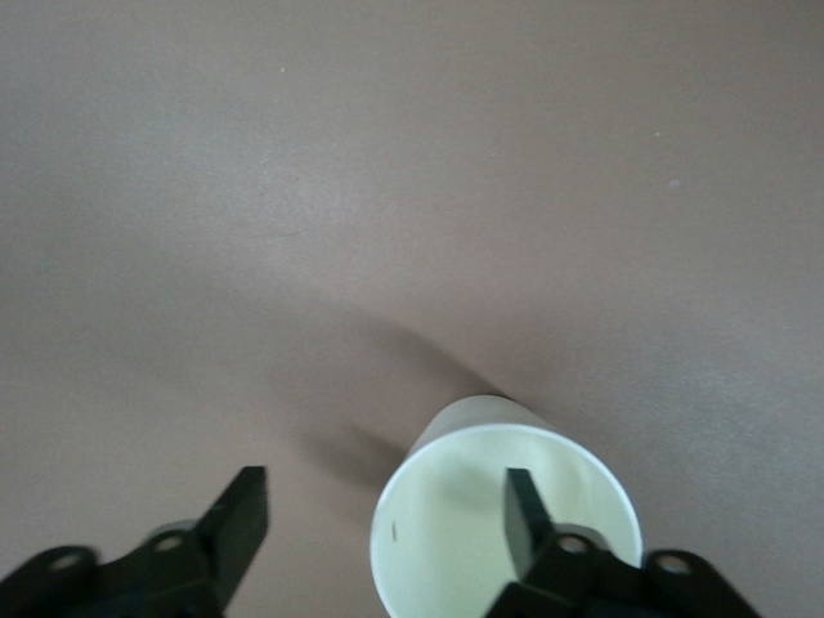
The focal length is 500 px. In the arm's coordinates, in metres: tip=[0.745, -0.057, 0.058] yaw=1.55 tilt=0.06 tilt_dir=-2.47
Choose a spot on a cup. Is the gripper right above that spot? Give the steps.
Cup: pixel (451, 541)
Spot straight below the gripper: (384, 503)
Offset right in the image ≈ 0.023 m
Offset up in the image ≈ -0.033 m
Image right, in the arm's axes = (cos(yaw), sin(yaw)) = (cos(1.55), sin(1.55)) = (0.021, 1.000)
Image up, in the arm's axes = (-sin(yaw), cos(yaw)) = (-1.000, 0.021)
Move = offset right × image right + offset up × image up = 0.023 × (0.021, 1.000) + (-0.033) × (-1.000, 0.021) = (0.033, 0.022) m
Goal = tip + move = (0.745, -0.057) + (0.033, 0.022) = (0.778, -0.035) m
Length of the move = √(0.033² + 0.022²) = 0.040 m
Lined up (within 0.02 m)? 0.040 ≥ 0.02, so no
